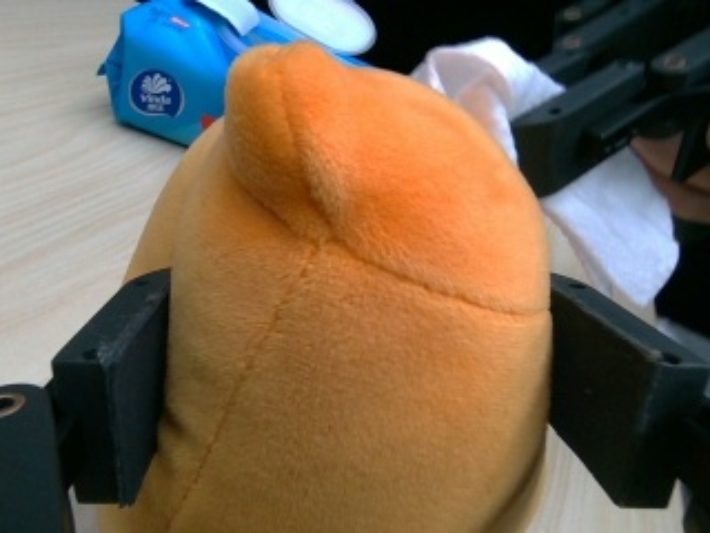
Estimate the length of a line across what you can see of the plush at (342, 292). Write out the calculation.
True size: about 5.9 cm
Endpoints: (173, 286), (546, 300)
Size in pixels = sqrt((546 - 173)^2 + (300 - 286)^2) = 373 px
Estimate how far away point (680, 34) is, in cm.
15.2
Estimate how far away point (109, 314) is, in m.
0.08
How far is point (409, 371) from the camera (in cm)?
6.8
